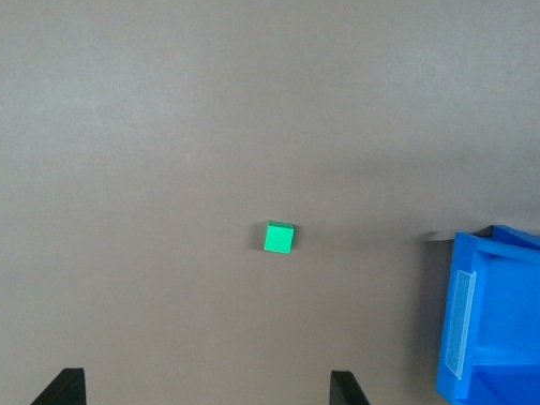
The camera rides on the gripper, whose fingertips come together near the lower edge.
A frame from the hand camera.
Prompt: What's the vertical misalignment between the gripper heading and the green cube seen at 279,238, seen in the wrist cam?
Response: up by 29 mm

